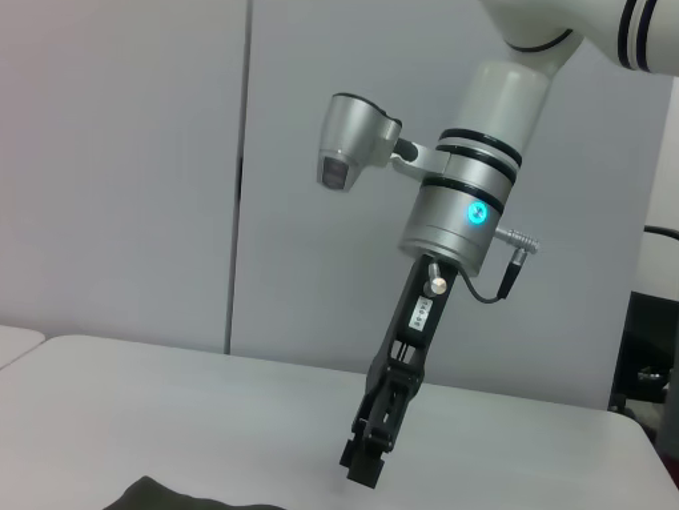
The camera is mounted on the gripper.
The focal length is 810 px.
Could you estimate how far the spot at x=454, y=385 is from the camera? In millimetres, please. 816 millimeters.
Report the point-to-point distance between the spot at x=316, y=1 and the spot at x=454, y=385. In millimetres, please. 392 millimeters.
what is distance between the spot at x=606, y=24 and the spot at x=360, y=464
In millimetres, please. 299 millimeters.
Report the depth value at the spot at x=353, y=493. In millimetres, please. 576 millimeters.
